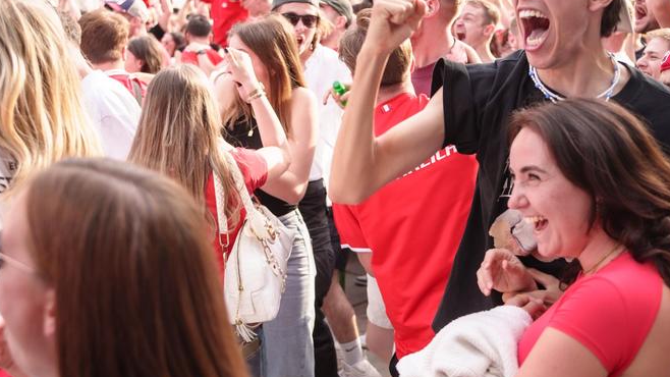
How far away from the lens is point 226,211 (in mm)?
3142

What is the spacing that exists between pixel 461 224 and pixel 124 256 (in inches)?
78.6

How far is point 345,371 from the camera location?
485 cm

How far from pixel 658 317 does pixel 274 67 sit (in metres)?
2.56

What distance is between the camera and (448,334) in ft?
5.99

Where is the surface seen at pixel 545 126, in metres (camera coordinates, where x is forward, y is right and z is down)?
(1.86, 0.44, -0.13)

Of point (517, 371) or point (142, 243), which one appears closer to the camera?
point (142, 243)

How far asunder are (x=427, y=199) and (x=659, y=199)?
1.28m

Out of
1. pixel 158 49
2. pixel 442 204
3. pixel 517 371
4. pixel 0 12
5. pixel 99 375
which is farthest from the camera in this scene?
pixel 158 49

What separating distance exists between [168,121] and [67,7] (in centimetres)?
759

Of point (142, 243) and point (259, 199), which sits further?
point (259, 199)

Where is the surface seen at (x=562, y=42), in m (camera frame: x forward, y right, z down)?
(2.28, 0.59, -0.38)

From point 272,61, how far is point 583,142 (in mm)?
2352

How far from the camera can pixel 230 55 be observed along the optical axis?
3.51 metres

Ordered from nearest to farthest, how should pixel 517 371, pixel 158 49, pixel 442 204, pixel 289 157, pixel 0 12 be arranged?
pixel 517 371
pixel 0 12
pixel 442 204
pixel 289 157
pixel 158 49

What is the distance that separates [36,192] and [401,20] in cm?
112

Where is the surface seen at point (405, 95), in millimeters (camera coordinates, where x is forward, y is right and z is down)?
(3466, 276, -364)

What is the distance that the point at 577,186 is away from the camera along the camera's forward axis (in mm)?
1839

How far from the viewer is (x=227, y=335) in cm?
130

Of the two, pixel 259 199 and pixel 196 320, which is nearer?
pixel 196 320

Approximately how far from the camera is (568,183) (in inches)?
72.5

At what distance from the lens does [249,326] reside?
3561 millimetres

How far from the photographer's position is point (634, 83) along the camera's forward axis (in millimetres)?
2272
